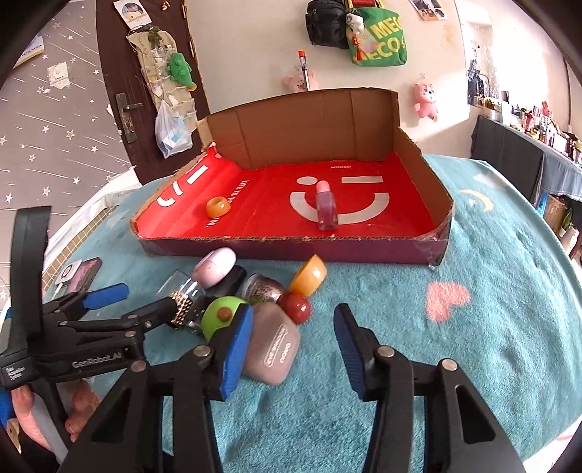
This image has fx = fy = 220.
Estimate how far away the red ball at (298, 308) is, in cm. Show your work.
True size ≈ 2.6 cm
Endpoints: (285, 292), (307, 318)
Size in pixels = √((307 − 285)² + (318 − 292)²) = 34 px
Depth = focal length × true size ÷ size in pixels = 220 × 2.6 ÷ 34 = 16.8 cm
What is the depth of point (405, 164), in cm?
27.4
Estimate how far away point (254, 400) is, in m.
0.130
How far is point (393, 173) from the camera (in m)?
0.309
